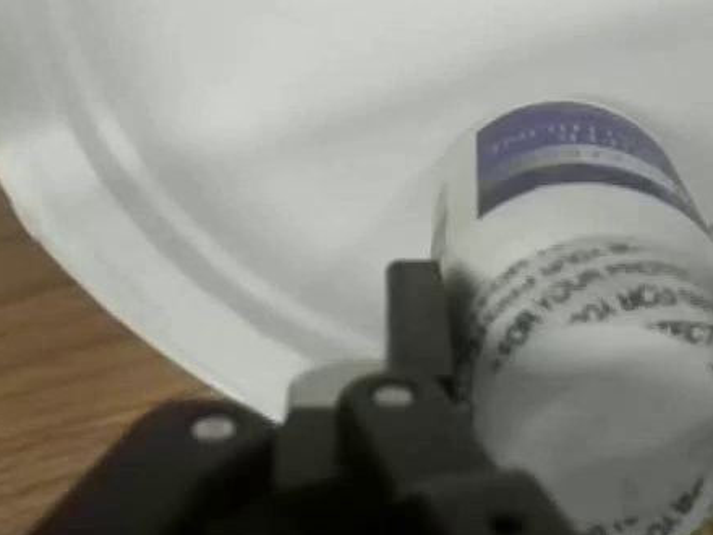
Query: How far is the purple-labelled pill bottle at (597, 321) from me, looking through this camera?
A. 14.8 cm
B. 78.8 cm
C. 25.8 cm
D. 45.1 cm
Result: A.
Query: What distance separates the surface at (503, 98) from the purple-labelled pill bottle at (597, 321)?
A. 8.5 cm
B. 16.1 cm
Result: A.
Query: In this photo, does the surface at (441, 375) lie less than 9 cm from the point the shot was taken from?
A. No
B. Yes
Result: A.
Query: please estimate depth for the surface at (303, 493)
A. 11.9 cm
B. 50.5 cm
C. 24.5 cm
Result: A.
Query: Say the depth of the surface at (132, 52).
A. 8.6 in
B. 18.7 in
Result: A.
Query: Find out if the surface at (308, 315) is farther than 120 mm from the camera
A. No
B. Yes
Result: B.
